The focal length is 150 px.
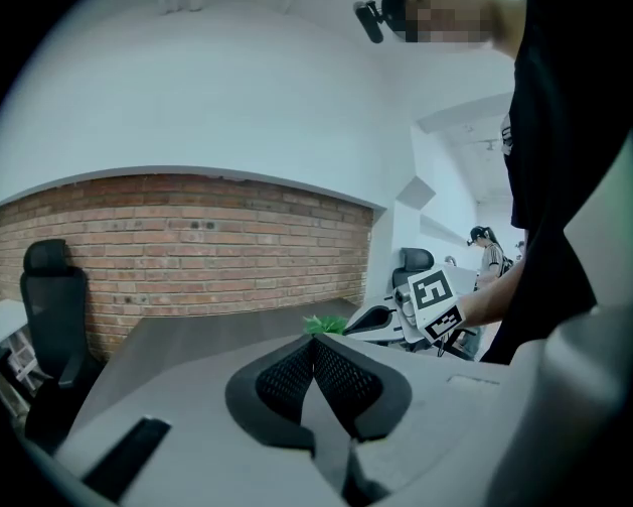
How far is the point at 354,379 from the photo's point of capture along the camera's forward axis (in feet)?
0.212

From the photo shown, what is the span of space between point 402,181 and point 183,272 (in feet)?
4.431

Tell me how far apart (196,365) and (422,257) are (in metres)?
1.354

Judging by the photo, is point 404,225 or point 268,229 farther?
point 404,225

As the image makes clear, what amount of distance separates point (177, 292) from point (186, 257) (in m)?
0.177

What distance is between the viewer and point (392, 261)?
3.290 feet

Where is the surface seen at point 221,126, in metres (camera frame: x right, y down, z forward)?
(-0.389, -0.527, 0.458)

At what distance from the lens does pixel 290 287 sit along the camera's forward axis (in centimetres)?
84.9

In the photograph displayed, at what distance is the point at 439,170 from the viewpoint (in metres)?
1.480

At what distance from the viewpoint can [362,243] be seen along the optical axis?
43.40 inches

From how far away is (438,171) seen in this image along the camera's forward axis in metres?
1.463

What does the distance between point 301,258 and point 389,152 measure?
985 millimetres

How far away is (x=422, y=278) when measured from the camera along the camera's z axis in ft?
0.681

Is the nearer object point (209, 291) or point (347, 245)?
point (209, 291)

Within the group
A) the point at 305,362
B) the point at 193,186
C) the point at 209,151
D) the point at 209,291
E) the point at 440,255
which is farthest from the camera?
the point at 440,255

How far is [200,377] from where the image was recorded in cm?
30.2

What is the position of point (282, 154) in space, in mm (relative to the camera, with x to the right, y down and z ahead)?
(-153, -446, 607)

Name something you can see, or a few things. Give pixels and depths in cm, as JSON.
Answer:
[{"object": "plant", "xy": [322, 325], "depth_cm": 47.0}]
